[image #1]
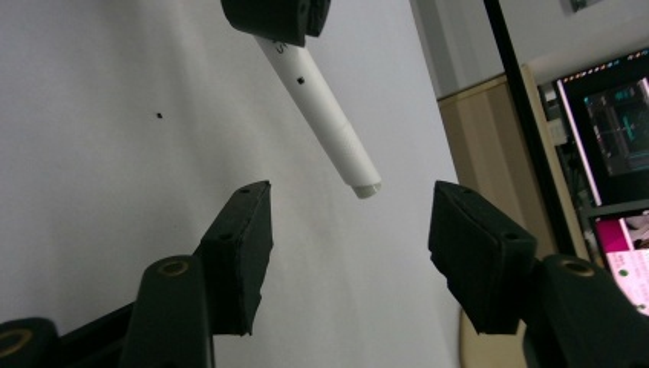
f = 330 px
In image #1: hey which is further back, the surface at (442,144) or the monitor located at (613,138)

the monitor located at (613,138)

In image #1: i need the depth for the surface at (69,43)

About 0.100 m.

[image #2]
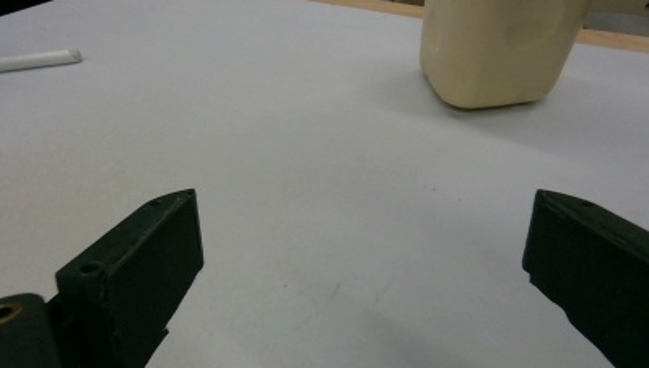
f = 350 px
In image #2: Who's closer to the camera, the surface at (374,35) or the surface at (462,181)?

The surface at (462,181) is nearer.

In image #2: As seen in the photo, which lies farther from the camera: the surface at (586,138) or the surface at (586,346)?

The farther one is the surface at (586,138).

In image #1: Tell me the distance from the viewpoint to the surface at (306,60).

It's roughly 0.106 m from the lens.

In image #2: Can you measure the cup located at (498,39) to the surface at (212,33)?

Approximately 0.306 m.

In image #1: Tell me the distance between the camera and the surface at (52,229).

Depth: 0.085 m.

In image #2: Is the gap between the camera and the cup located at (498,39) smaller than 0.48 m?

Yes.

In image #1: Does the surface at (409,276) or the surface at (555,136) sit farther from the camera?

The surface at (555,136).

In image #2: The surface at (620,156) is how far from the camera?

0.204 m from the camera.

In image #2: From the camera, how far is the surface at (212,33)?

Maybe 0.391 m.

